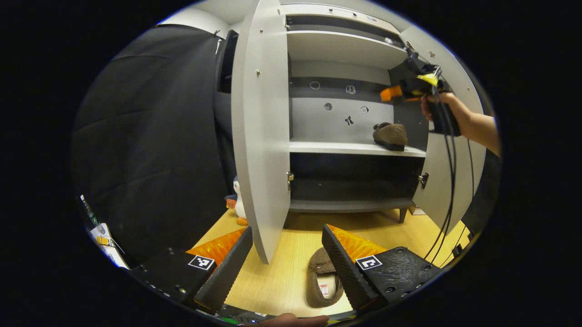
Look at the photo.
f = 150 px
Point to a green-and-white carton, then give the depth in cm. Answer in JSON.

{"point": null, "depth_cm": null}

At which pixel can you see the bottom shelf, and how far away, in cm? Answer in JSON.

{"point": [346, 205], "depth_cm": 38}

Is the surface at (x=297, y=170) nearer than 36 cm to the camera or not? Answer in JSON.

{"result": false}

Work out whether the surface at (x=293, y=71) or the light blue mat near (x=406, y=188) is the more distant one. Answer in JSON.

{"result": null}

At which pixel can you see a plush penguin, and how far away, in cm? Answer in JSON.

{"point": [237, 206], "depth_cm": 48}

